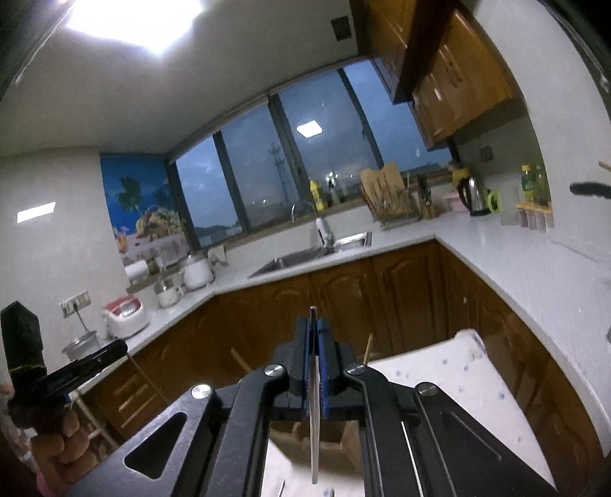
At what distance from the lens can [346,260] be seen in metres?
1.179

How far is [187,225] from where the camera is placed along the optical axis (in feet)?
6.921

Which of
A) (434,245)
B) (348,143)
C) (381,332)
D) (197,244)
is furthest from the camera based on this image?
(197,244)

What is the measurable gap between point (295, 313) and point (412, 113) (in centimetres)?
163.3

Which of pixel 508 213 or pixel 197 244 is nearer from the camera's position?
pixel 508 213

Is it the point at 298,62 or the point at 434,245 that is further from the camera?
the point at 298,62

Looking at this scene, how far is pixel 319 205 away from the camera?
167.7 centimetres

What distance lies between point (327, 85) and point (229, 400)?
211.7 centimetres

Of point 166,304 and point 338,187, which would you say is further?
point 338,187

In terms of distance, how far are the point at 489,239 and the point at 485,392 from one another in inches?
23.54

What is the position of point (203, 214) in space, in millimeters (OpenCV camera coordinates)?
(-1021, -444, 2102)

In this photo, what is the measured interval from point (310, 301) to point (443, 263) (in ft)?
2.410

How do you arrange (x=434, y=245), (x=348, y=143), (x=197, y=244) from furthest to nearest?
(x=197, y=244), (x=348, y=143), (x=434, y=245)

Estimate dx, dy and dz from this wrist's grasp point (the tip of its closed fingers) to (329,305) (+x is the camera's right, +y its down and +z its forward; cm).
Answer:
(11.2, 21.4, 114.8)

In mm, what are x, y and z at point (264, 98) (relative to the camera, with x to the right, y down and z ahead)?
(-379, -1380, 1645)

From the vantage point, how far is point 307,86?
5.215 feet

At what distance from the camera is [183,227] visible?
2090 millimetres

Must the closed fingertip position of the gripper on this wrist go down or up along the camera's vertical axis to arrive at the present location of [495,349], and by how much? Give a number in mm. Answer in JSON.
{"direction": "down", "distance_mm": 208}

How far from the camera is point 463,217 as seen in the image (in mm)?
1054

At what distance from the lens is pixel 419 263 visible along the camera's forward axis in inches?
43.05

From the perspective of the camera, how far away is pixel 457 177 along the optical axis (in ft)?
3.987

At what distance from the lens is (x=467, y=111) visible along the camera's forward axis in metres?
0.647

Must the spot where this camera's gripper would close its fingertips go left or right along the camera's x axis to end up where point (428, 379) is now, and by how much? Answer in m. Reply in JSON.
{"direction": "right", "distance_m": 0.230}

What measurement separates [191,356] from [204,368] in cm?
12.0

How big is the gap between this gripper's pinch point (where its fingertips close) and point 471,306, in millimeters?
793

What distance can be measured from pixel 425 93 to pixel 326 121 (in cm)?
88.9

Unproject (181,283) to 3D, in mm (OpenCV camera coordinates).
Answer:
(-1011, 183, 1674)
